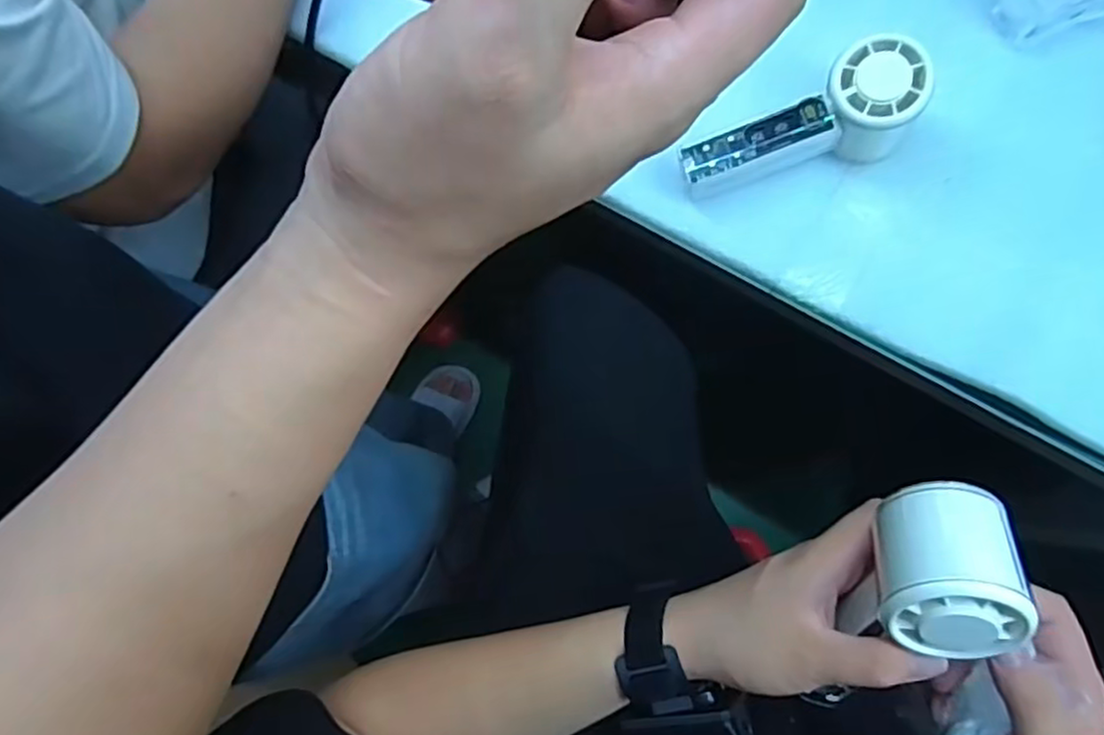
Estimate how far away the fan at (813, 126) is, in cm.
45.0
